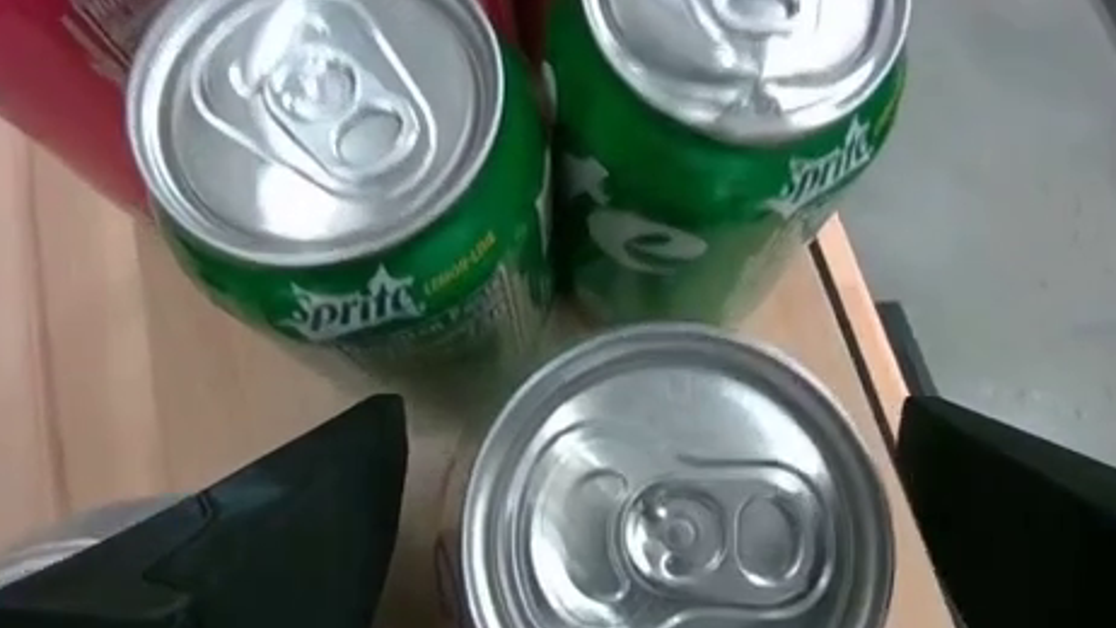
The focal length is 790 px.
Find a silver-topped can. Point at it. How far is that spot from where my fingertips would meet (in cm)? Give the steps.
Where the fingertips would meet: pixel (675, 438), depth ≈ 10.9 cm
Silver-topped can: pixel (332, 117), depth ≈ 11.3 cm
Ahead = object depth - fingertip depth = 11.3 - 10.9 = 0.4 cm
Right of the fingertips ≈ -4.9 cm
Down from the fingertips ≈ -4.5 cm
Total distance = sqrt(ahead^2 + right^2 + down^2) = sqrt(0.4^2 + (-4.9)^2 + (-4.5)^2) = 6.7 cm
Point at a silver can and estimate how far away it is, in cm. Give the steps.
Location: (665, 551)
Opposite edges: (445, 533), (890, 533)
Size in pixels = 890 - 445 = 445 px
True size ≈ 5.6 cm
Distance = focal length * true size / size in pixels = 790 * 5.6 / 445 = 9.9 cm
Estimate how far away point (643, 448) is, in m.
0.103
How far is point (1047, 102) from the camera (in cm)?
140.5
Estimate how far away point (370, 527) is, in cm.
9.2
